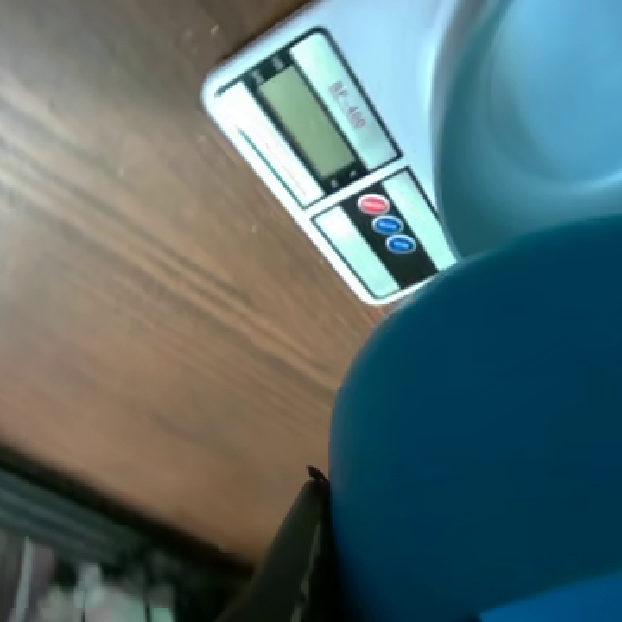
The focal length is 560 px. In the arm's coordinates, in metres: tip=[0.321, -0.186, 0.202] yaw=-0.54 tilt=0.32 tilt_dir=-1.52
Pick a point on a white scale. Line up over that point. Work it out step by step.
White scale: at (320, 97)
Where the gripper would land: (281, 96)
Offset right in the image ≈ 0.017 m
Offset up in the image ≈ -0.001 m
Image right, in the arm's axes = (cos(yaw), sin(yaw)) = (cos(-0.54), sin(-0.54)) = (0.858, -0.514)
Image up, in the arm's axes = (-sin(yaw), cos(yaw)) = (0.514, 0.858)
Move = offset right × image right + offset up × image up = 0.017 × (0.858, -0.514) + (-0.001) × (0.514, 0.858) = (0.014, -0.010) m
Target = tip + move = (0.321, -0.186) + (0.014, -0.010) = (0.335, -0.196) m
Length of the move = √(0.014² + (-0.010)²) = 0.017 m
Lined up before the move (within 0.02 m)? 0.017 < 0.02, so yes
